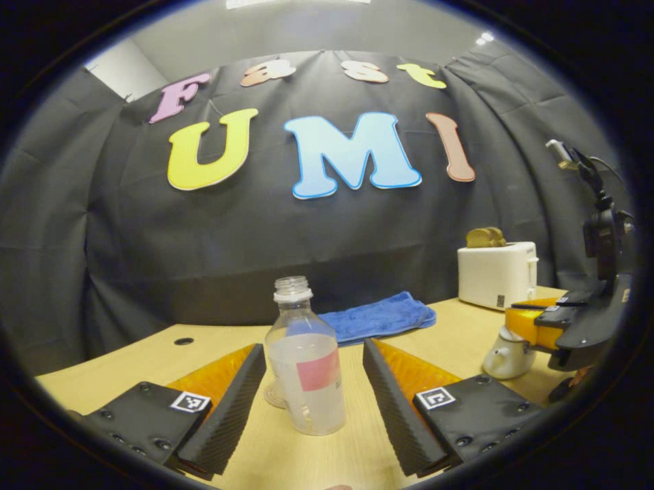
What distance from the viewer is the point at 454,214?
1.958 feet

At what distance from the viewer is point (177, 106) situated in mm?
577

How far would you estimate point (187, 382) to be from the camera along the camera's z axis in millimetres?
73

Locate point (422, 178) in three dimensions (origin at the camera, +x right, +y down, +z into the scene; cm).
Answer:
(29.6, -22.9, 59.4)

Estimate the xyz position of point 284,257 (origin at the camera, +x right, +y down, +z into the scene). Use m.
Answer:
(-0.113, 0.038, 0.570)

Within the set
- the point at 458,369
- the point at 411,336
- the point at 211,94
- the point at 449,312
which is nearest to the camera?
the point at 458,369

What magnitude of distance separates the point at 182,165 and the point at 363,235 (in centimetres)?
63.7

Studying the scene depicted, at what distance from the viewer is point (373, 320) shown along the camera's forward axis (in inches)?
18.92

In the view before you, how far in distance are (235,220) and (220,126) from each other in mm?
402

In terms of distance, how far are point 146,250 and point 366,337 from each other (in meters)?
0.739

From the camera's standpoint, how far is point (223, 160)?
571mm

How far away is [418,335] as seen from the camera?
41.5 centimetres

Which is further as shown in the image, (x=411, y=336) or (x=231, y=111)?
(x=231, y=111)

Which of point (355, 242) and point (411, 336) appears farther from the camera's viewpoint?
point (355, 242)

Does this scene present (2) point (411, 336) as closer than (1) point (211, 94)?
Yes

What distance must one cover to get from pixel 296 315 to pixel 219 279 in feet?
1.609

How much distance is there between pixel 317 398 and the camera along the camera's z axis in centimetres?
15.6

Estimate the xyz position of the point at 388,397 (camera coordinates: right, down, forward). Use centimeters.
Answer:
(3.1, 8.1, 7.6)

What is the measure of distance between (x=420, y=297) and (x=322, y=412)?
52.5 cm

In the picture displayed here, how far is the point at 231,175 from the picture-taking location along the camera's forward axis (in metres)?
0.572

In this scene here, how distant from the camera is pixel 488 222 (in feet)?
1.998

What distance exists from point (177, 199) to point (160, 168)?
0.188 meters

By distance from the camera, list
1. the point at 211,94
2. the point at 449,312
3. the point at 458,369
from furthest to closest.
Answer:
1. the point at 211,94
2. the point at 449,312
3. the point at 458,369
